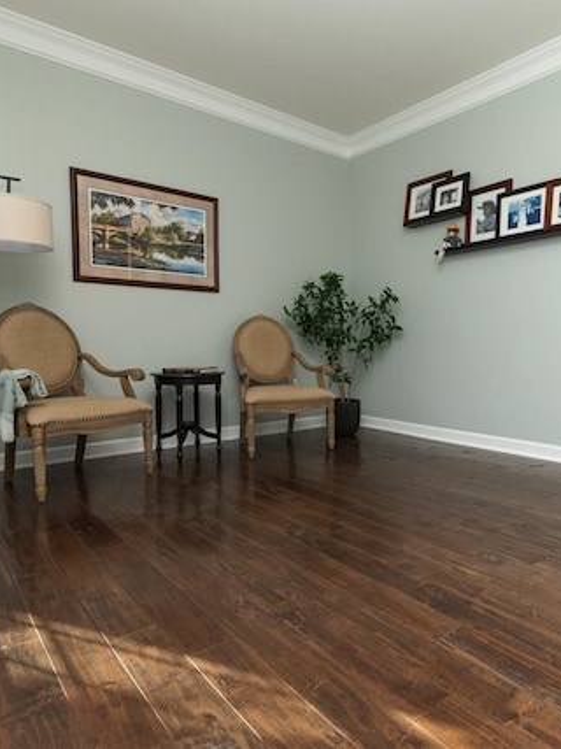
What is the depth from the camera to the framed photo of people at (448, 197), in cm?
368.6
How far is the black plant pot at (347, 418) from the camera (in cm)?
401.6
